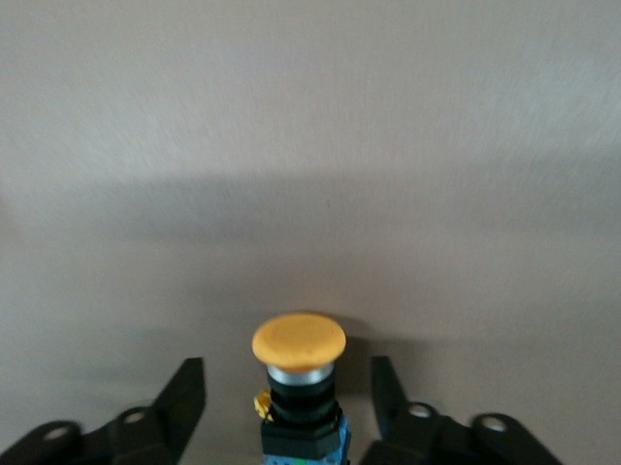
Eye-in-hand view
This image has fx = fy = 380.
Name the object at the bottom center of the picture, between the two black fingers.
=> A yellow mushroom-head push button
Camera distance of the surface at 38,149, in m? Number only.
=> 0.193
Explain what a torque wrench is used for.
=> It is used to tighten nuts and bolts to a specific torque.
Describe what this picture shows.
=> A yellow mushroom-style push button with a black and blue body sits between two black gripper fingers against a plain grayish surface.
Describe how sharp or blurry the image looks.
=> Slightly soft and blurry
